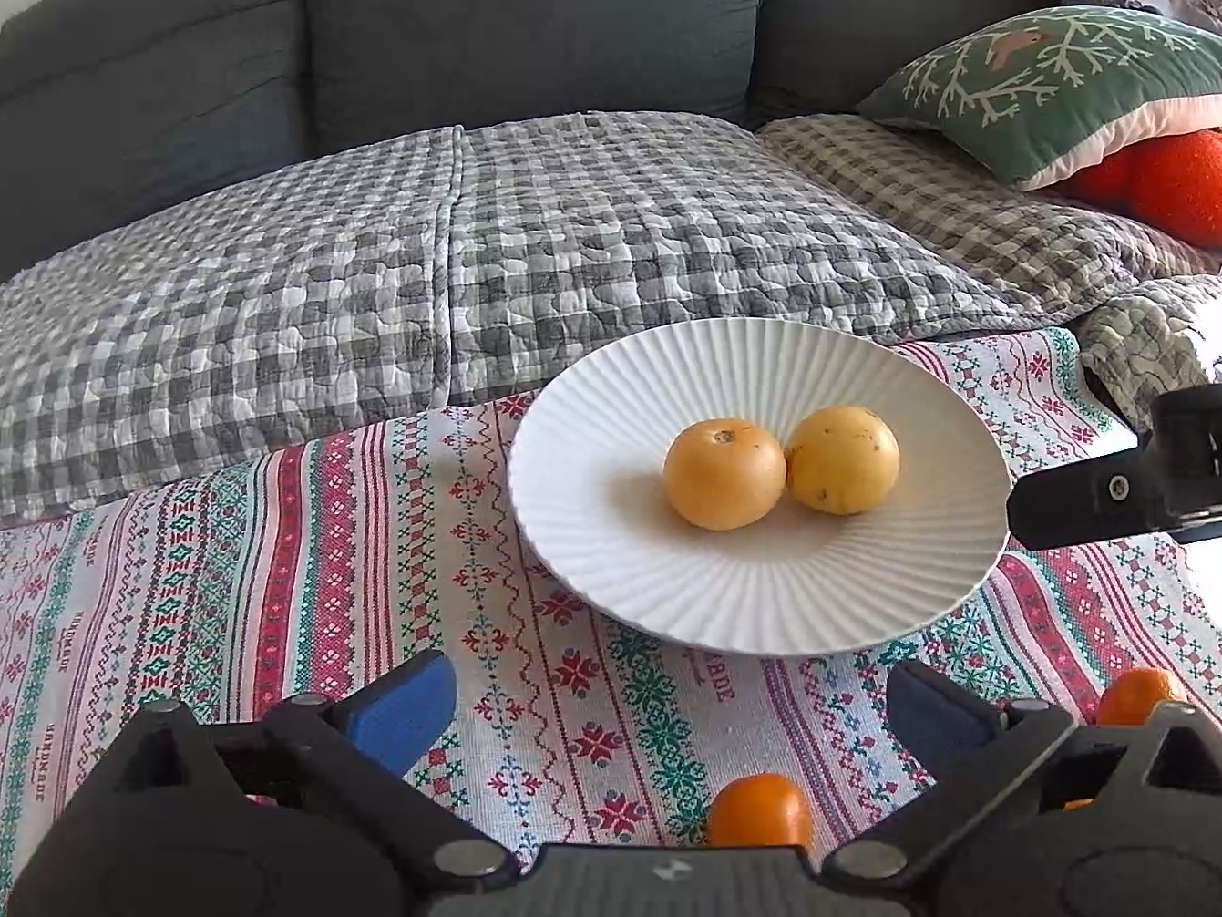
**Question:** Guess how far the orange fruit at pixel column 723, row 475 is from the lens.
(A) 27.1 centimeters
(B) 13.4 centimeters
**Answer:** (A)

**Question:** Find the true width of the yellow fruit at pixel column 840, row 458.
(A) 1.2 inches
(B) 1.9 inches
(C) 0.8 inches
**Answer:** (B)

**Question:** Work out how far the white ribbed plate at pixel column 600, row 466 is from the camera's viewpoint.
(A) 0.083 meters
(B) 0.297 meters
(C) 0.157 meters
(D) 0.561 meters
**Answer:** (B)

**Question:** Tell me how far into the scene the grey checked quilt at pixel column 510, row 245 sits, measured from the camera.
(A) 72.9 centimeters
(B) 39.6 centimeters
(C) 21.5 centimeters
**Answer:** (B)

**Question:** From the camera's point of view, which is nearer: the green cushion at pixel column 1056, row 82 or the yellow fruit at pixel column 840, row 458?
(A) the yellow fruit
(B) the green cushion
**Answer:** (A)

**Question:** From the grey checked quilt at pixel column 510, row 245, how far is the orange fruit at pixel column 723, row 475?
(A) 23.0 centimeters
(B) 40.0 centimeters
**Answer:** (A)

